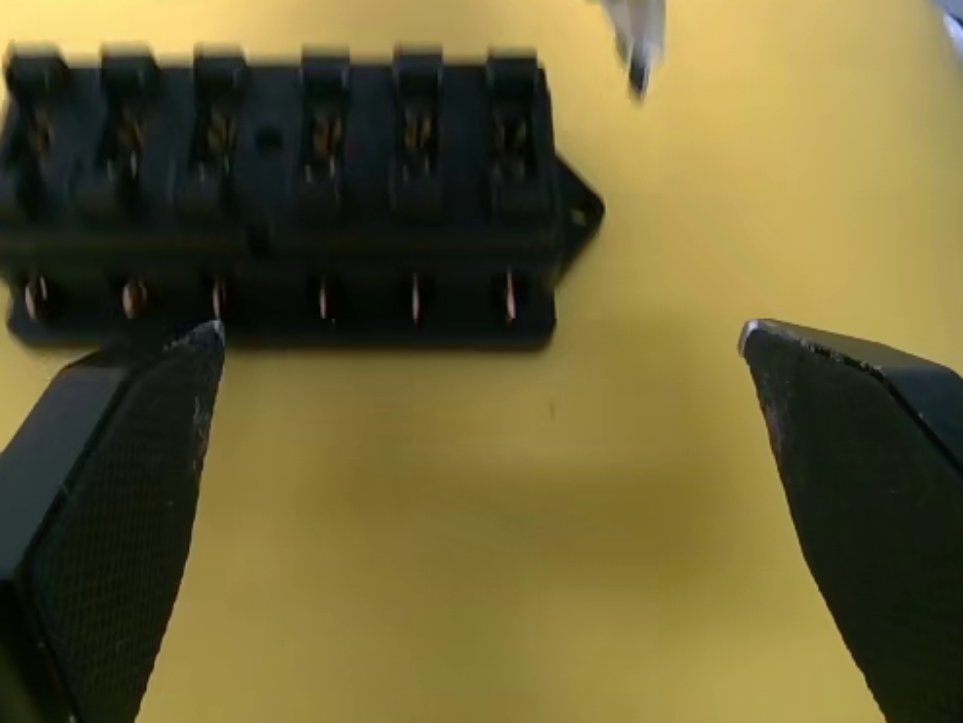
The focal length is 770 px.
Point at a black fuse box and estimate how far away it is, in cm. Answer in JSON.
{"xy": [319, 200], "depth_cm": 11.3}
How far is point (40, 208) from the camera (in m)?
0.116
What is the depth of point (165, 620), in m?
0.080
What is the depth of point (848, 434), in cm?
7.7
